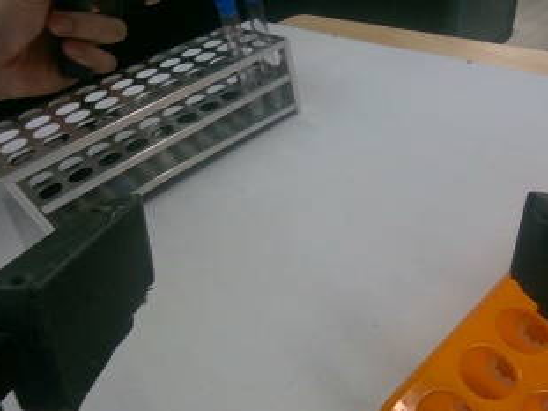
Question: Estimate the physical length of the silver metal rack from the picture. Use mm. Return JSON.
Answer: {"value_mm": 242}

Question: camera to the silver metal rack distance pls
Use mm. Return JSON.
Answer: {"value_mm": 286}

